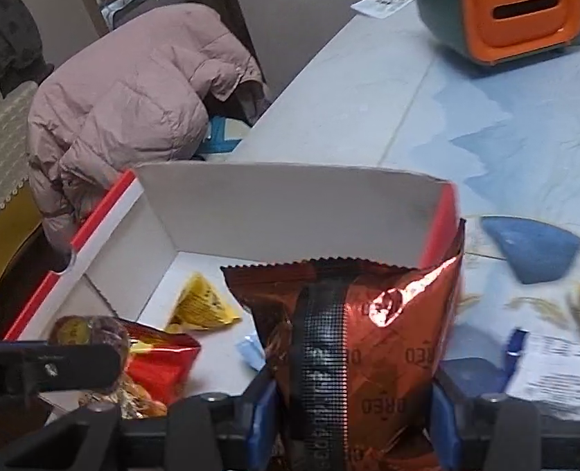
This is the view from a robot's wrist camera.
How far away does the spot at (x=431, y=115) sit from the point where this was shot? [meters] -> 0.550 metres.
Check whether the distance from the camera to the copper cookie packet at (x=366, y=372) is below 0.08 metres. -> No.
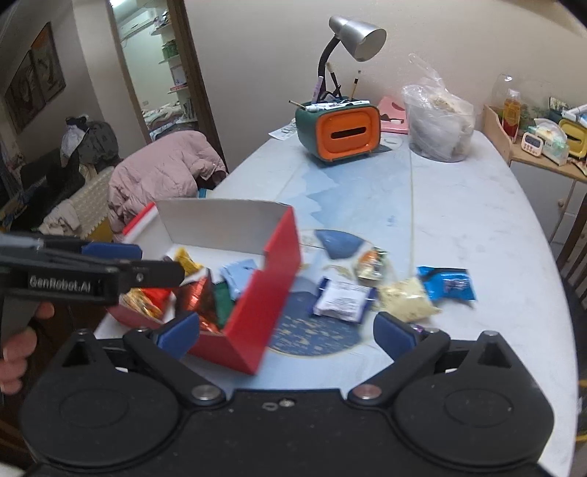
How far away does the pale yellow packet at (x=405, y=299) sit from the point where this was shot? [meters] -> 0.316 metres.
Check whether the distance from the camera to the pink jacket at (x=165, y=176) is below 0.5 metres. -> No.
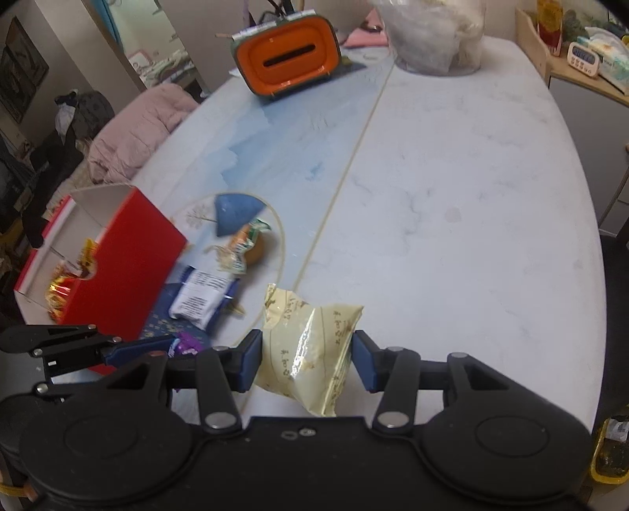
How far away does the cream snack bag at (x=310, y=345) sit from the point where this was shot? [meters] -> 0.127 metres.
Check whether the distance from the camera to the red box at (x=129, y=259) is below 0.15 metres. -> No.
